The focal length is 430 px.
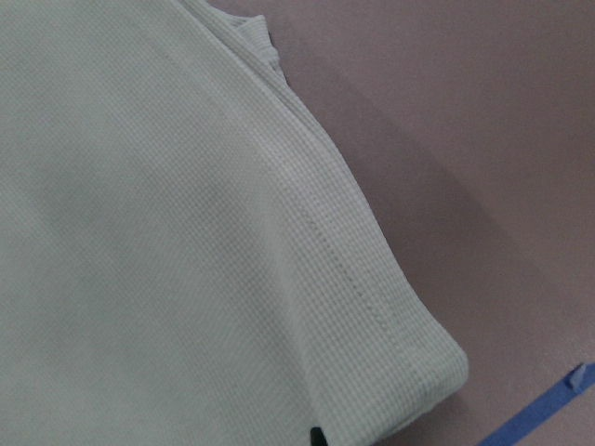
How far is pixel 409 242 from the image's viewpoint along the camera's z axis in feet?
0.639

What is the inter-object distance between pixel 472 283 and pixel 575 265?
0.045 meters

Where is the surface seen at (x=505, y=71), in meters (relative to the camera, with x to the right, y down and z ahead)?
(0.093, -0.068, 0.194)

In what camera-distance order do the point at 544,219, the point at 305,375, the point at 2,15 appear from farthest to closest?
the point at 2,15 → the point at 544,219 → the point at 305,375

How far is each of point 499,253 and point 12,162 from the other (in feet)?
0.782

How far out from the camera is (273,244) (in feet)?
0.572

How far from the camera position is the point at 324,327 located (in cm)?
15.9

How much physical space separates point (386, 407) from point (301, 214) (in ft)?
0.248

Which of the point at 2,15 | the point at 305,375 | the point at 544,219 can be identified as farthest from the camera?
the point at 2,15

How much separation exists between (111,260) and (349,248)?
11.8 centimetres

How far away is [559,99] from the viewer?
19.2cm

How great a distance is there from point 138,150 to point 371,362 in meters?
0.140

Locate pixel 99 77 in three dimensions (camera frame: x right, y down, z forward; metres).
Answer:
(-0.097, -0.070, 0.210)

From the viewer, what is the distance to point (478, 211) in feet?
0.632

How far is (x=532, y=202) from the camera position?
19.1cm

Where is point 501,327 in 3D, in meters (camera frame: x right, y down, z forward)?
(0.089, 0.047, 0.189)

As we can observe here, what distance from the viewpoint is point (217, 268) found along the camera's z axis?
190mm

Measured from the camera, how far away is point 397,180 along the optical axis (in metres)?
0.196

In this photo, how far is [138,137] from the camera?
20.3cm

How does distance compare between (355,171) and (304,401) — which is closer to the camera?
(304,401)

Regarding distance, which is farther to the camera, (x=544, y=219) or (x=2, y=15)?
(x=2, y=15)

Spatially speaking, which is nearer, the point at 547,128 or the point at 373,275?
the point at 373,275
